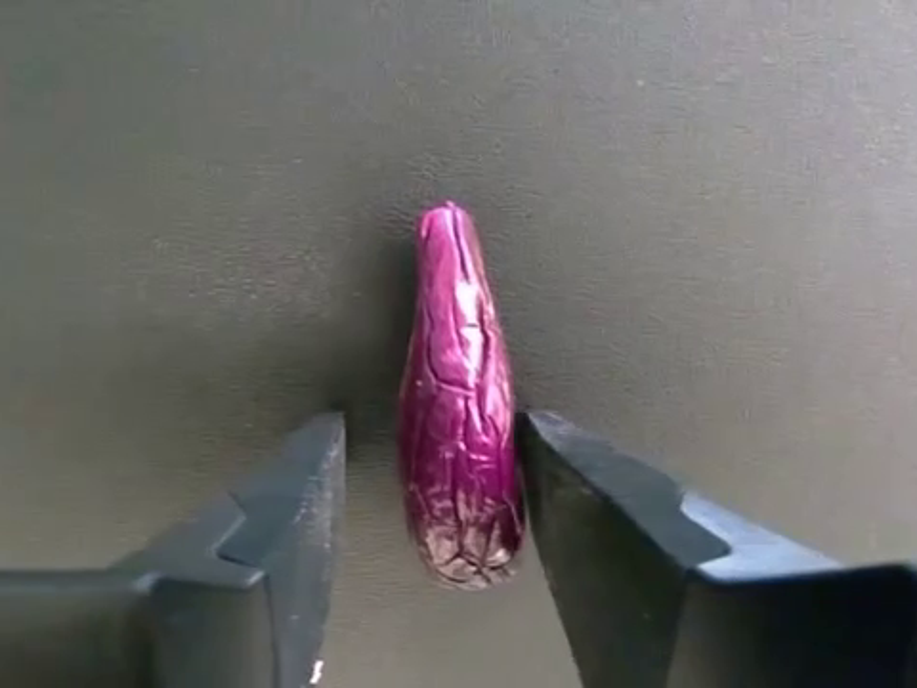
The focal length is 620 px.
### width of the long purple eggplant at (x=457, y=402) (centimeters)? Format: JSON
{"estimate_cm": 1.6}

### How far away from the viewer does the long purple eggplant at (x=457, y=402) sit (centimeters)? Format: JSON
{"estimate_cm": 8.9}

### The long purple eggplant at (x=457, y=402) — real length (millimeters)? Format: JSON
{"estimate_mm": 57}

